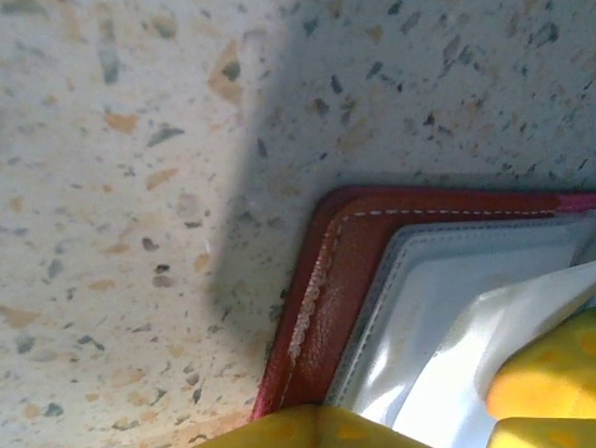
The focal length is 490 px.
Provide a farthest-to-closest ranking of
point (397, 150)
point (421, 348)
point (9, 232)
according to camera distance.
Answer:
point (421, 348)
point (397, 150)
point (9, 232)

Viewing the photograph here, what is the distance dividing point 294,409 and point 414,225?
3.8 centimetres

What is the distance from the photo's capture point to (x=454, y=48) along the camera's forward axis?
6.7 cm

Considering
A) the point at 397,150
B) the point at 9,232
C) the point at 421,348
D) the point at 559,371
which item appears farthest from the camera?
the point at 559,371

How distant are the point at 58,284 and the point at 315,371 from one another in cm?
4.4

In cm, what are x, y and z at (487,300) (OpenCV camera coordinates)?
(4.0, 1.6, 10.0)

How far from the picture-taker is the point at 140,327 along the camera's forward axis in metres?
0.063

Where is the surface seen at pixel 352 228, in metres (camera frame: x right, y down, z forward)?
(0.008, 0.001, 0.070)

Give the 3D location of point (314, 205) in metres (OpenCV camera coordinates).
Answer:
(0.002, -0.002, 0.068)

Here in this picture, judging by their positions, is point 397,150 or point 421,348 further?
point 421,348

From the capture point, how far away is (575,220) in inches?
4.06

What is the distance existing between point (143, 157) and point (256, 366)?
0.139 feet

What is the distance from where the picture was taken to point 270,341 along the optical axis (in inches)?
3.07

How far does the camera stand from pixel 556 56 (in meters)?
0.080

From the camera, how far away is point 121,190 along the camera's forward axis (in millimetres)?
52

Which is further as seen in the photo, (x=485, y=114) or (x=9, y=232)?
(x=485, y=114)

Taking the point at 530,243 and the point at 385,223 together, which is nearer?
the point at 385,223

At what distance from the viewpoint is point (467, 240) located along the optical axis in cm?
8.4

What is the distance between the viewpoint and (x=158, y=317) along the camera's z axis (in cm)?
6.3

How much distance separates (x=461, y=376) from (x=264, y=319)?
0.063 m

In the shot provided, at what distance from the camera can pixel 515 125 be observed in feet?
0.275

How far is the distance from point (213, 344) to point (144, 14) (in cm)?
4.5
